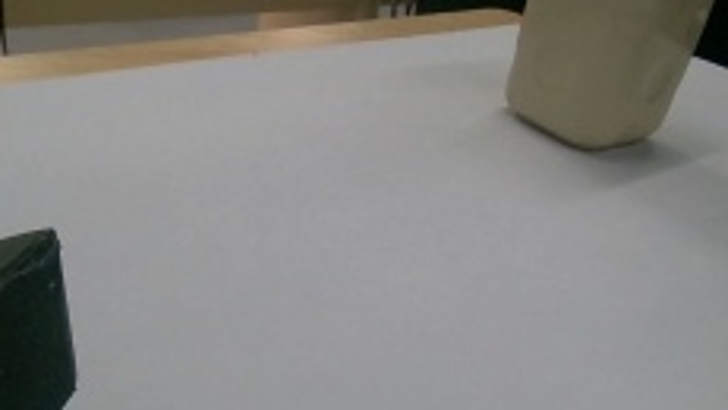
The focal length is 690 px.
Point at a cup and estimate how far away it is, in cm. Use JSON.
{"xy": [609, 39], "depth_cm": 36.9}
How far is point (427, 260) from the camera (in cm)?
29.4
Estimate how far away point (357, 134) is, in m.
0.389
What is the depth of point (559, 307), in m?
0.277
